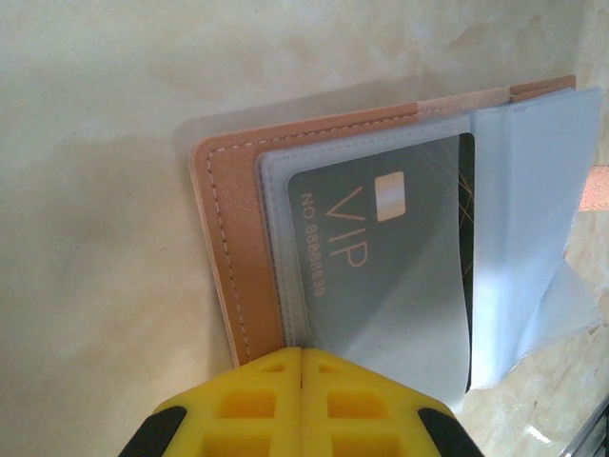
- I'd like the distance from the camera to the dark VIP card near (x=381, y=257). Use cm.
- Approximately 9.6 cm
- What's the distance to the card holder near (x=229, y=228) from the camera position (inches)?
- Approximately 3.1 in
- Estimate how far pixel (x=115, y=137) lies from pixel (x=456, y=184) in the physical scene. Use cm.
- Approximately 8.7 cm
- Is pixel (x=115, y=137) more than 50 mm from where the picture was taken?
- Yep
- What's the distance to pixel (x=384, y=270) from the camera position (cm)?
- Approximately 9.7 cm
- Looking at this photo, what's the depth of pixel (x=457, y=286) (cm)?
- Approximately 11.6 cm
